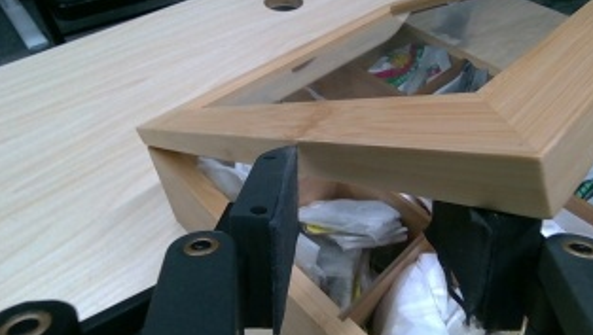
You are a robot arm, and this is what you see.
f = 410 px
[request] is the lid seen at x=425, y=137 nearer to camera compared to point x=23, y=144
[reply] yes
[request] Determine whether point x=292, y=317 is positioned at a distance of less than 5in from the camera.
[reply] no
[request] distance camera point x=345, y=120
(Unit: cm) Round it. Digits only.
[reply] 10
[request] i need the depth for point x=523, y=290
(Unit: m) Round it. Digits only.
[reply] 0.07
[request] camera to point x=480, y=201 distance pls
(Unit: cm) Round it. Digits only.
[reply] 7
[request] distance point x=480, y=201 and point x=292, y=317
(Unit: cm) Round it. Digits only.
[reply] 15
